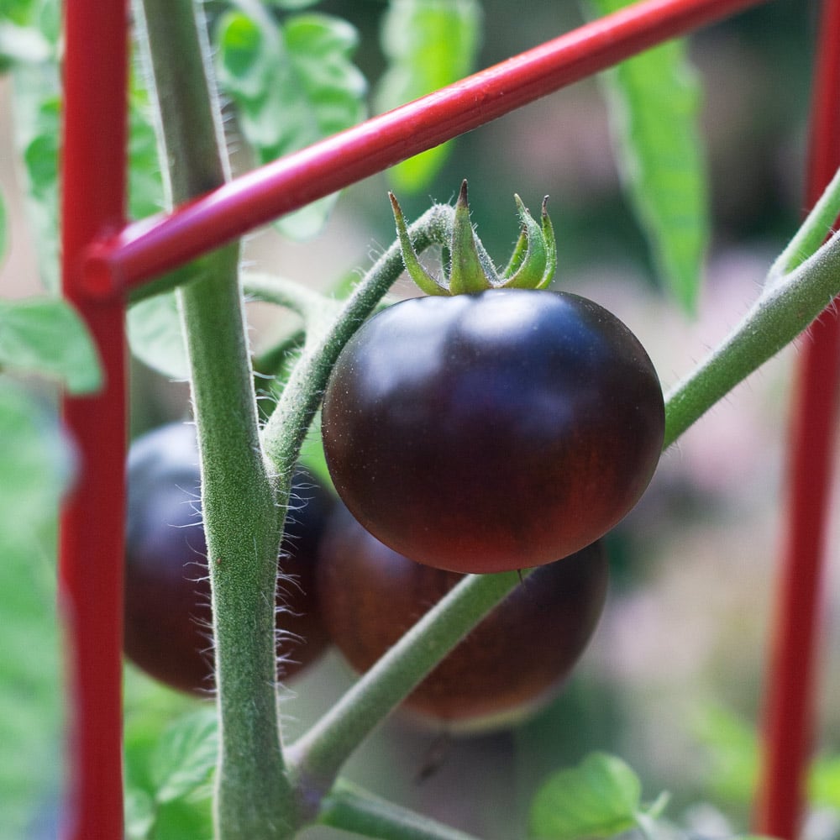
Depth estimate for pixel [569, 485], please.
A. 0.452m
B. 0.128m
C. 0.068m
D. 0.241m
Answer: D
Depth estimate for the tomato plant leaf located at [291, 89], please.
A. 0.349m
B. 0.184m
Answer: A
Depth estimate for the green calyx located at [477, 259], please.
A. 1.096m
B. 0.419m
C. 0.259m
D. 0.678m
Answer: C
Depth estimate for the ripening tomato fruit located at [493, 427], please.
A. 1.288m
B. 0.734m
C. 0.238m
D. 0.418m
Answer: C
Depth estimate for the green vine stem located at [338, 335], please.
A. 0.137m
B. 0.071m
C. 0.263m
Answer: C
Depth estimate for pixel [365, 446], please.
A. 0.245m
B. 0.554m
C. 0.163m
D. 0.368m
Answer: A
